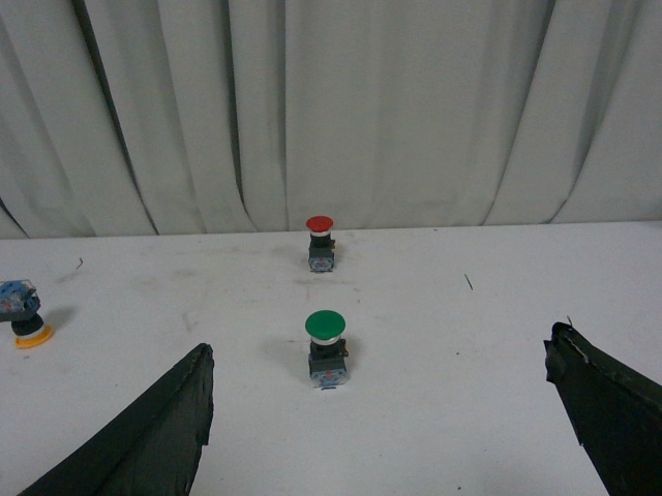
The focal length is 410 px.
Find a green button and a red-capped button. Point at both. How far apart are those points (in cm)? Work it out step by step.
Green button: pixel (325, 324), depth ≈ 39.2 cm
Red-capped button: pixel (321, 222), depth ≈ 57.6 cm
Gap across the image ≈ 11.1 cm
Depth gap = 57.6 - 39.2 = 18.4 cm
Total distance = sqrt(gap across the image^2 + depth gap^2) = sqrt(11.1^2 + 18.4^2) = 21.5 cm
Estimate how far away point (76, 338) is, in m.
0.50
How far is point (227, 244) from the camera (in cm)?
68.7
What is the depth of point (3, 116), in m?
0.60
